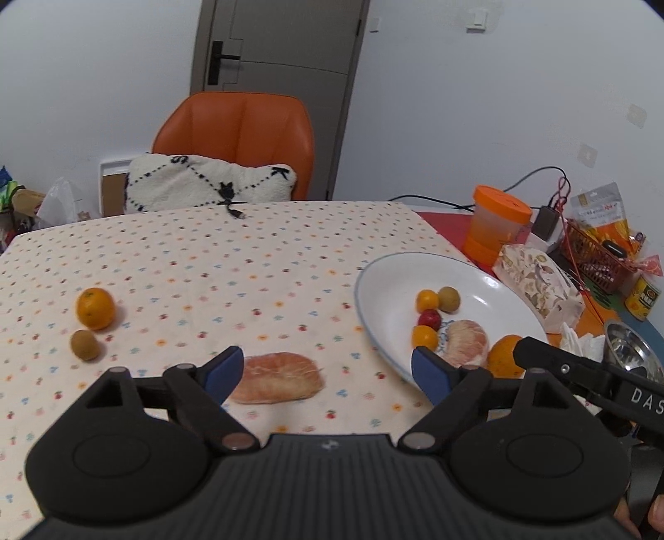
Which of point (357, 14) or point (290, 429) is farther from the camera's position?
point (357, 14)

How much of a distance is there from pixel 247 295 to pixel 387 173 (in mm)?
1193

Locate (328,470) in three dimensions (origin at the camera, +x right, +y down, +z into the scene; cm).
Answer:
(0.0, 3.7, 5.1)

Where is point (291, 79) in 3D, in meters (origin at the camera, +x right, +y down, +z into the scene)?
(-0.195, -0.988, 1.310)

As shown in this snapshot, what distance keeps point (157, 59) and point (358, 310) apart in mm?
1506

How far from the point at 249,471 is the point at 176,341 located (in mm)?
203

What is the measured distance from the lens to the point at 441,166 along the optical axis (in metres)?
1.023

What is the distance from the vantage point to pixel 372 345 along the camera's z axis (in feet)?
0.843

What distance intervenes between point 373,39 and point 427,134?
68.3 cm

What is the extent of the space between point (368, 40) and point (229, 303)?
1.607 metres

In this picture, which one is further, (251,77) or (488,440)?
(251,77)

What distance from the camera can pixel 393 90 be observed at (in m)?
1.176

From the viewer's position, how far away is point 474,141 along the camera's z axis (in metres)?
0.868

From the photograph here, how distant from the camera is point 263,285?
11.61 inches

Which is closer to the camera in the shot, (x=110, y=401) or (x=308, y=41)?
(x=110, y=401)

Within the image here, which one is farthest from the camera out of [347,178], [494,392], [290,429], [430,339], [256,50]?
[347,178]

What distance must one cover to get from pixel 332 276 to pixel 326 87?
4.811 feet

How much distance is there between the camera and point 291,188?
29.16 inches

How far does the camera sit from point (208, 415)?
6.9 centimetres

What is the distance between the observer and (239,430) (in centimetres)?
6.4

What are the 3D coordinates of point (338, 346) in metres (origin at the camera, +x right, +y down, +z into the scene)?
(0.006, 0.056, 0.251)

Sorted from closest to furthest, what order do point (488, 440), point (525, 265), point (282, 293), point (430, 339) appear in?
1. point (488, 440)
2. point (430, 339)
3. point (282, 293)
4. point (525, 265)

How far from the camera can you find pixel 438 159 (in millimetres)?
1033
